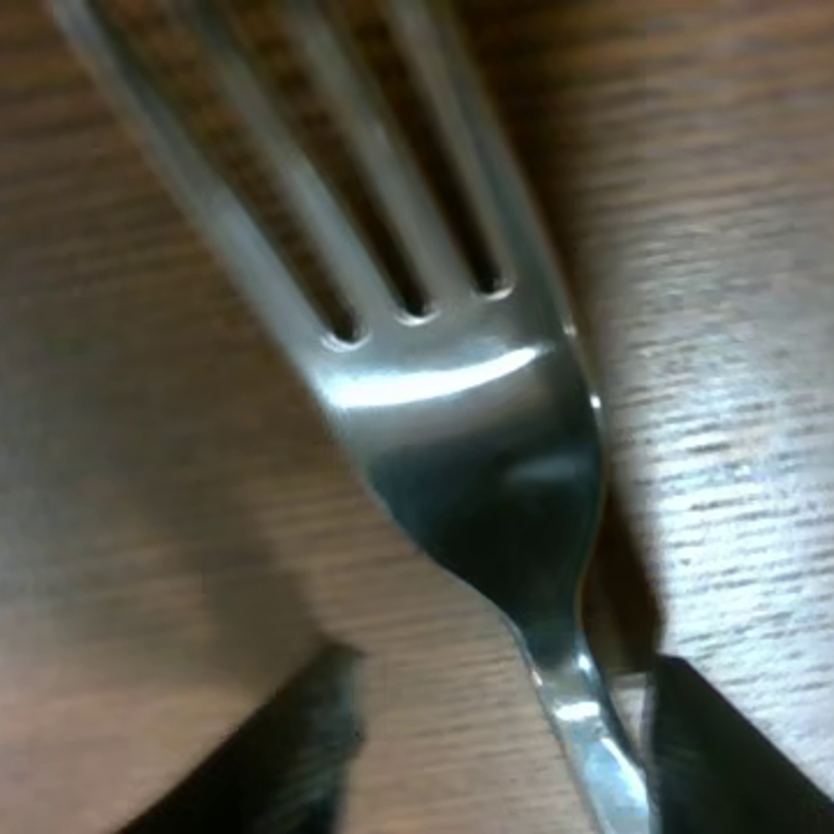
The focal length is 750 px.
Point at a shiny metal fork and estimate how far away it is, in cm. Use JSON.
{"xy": [455, 392], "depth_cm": 7.2}
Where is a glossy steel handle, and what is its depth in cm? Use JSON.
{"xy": [608, 772], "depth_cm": 10.2}
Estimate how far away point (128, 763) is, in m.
0.10
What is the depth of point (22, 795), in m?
0.10
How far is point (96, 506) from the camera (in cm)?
8.1
